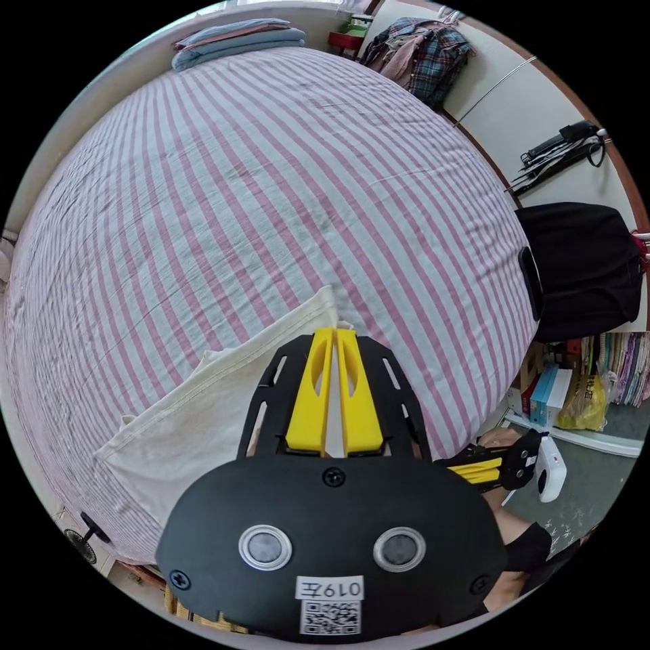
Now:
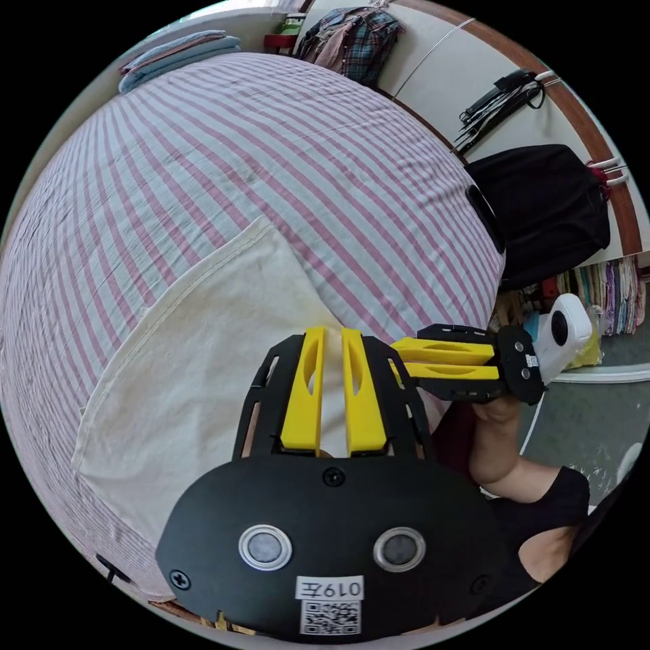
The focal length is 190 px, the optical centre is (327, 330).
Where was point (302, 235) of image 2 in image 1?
[370, 304]
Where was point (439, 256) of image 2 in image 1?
[481, 331]
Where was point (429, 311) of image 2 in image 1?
[459, 383]
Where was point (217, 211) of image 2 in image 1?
[289, 261]
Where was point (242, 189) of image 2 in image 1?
[315, 239]
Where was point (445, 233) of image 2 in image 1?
[493, 307]
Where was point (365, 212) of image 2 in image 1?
[429, 284]
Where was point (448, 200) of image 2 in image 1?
[503, 268]
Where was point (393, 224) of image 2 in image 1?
[450, 298]
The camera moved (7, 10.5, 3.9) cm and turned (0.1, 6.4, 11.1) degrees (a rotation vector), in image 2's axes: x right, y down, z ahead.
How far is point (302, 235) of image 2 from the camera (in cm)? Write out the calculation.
In image 1: (370, 304)
Lens distortion: too large to triangulate
Estimated depth ≈ 29.7 cm
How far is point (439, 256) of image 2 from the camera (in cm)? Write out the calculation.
In image 1: (481, 331)
Lens distortion: too large to triangulate
Estimated depth ≈ 37.1 cm
